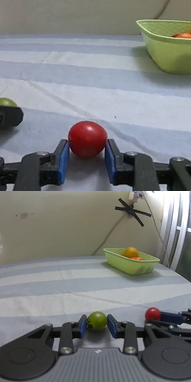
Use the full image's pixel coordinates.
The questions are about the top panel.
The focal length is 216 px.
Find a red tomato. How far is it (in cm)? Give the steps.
Pixel: (87, 143)
Edges: (68, 139), (107, 139)
Size in pixels = 107 − 68 = 39 px
True size ≈ 2.6 cm
Distance = focal length × true size ÷ size in pixels = 216 × 2.6 ÷ 39 = 14.4 cm
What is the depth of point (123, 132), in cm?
18.8
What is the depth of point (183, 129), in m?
0.18
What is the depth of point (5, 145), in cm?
18.5
